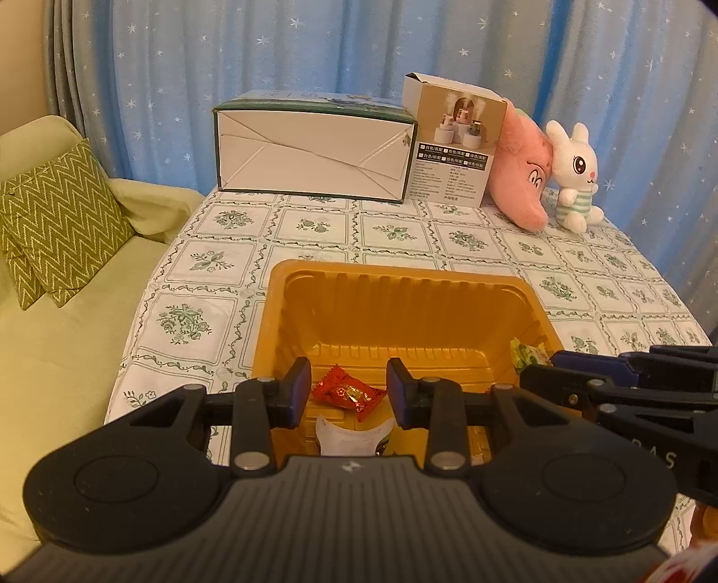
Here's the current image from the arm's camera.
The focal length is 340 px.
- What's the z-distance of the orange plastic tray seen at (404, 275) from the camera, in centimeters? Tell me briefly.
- The orange plastic tray seen at (404, 275) is at a depth of 25.3 centimeters.
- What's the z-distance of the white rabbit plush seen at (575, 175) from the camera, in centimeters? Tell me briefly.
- The white rabbit plush seen at (575, 175) is at a depth of 43.8 centimeters.
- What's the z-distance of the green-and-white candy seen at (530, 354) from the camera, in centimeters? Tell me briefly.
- The green-and-white candy seen at (530, 354) is at a depth of 16.8 centimeters.
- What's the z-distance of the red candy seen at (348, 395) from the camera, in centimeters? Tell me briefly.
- The red candy seen at (348, 395) is at a depth of 22.3 centimeters.
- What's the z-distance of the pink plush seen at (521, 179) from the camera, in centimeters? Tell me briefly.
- The pink plush seen at (521, 179) is at a depth of 46.2 centimeters.
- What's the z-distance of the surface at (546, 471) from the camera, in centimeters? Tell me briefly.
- The surface at (546, 471) is at a depth of 5.0 centimeters.
